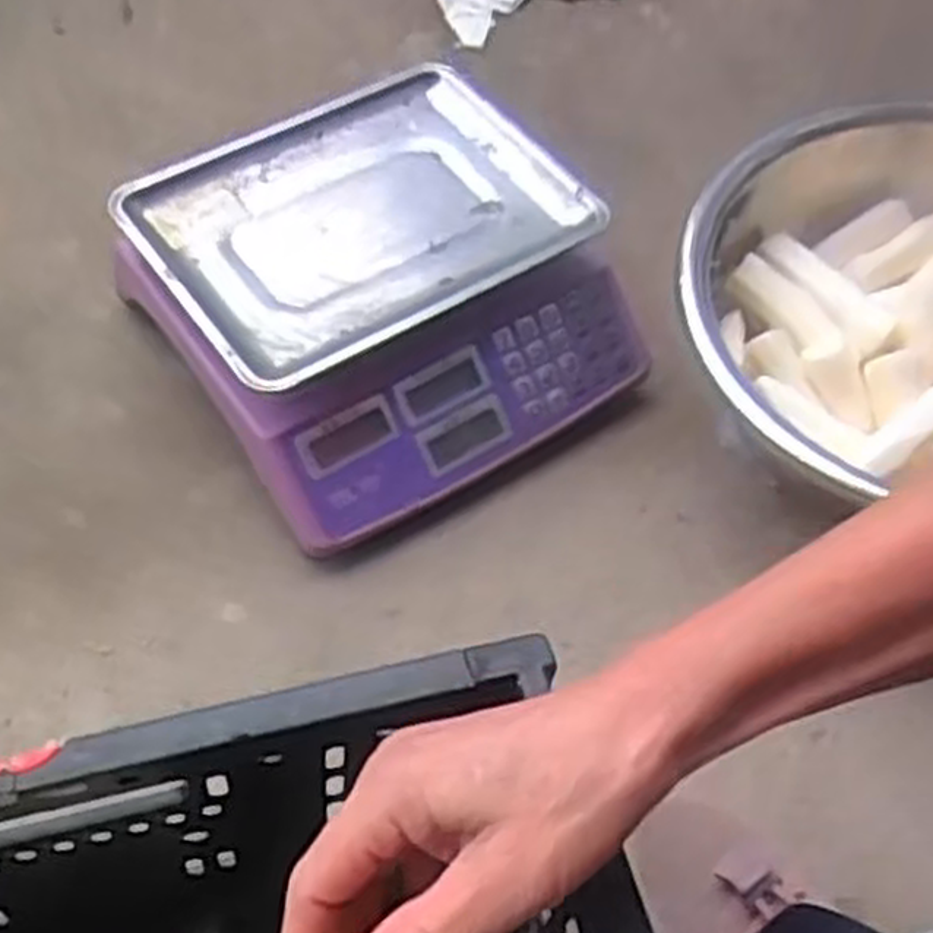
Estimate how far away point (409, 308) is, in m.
0.75
